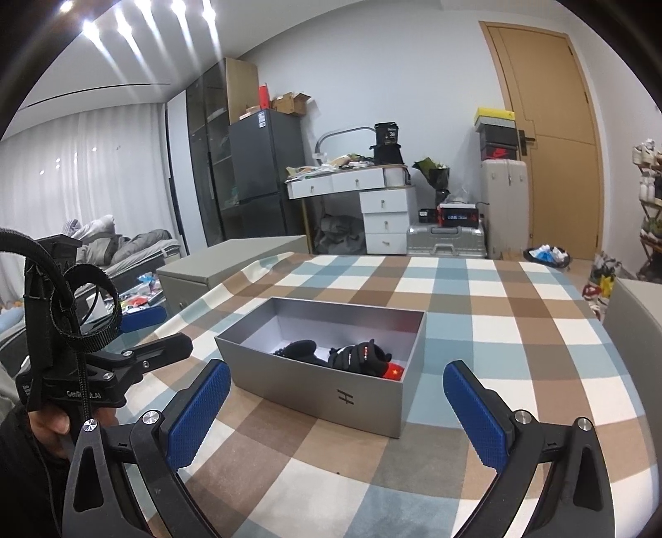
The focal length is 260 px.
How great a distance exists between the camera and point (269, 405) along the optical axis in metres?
0.221

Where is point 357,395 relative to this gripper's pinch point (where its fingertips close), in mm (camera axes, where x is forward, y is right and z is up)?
(37, 12, -38)

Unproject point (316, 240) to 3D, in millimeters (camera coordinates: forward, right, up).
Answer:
(2220, -190, 419)

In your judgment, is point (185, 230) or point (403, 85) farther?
point (185, 230)

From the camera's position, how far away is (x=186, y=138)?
2.205m

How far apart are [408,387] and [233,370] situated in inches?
6.77

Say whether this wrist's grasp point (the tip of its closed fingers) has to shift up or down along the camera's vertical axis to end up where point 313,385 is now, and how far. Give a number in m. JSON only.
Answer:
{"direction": "down", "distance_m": 0.038}

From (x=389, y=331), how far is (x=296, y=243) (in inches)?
21.27

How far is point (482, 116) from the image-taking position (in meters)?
1.166

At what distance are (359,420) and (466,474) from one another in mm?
94

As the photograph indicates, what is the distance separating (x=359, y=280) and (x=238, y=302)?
24.0 cm

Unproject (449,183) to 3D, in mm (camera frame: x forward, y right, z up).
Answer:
(1788, 892, 833)

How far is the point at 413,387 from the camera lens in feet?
0.633

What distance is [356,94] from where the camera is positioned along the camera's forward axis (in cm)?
179.4

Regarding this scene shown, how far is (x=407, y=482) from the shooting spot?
0.436 feet

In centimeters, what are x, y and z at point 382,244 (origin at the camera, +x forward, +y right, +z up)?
(181.6, 31.8, 31.2)

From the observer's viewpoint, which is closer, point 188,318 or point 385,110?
point 188,318

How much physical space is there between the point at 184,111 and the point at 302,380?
3.379m

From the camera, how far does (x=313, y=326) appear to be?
0.963ft

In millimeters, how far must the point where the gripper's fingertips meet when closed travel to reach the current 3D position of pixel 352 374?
38

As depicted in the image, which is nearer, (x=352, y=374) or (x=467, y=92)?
(x=352, y=374)

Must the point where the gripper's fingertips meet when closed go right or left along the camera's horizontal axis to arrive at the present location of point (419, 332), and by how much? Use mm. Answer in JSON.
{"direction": "right", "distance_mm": 63}

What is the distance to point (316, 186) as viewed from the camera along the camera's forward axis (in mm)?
1844

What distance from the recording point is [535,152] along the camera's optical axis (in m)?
1.335

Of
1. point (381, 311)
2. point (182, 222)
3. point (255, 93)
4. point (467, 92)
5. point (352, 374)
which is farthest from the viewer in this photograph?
point (182, 222)

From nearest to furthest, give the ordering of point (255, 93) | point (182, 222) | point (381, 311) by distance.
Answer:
point (381, 311) → point (255, 93) → point (182, 222)

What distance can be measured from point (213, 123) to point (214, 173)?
0.576 metres
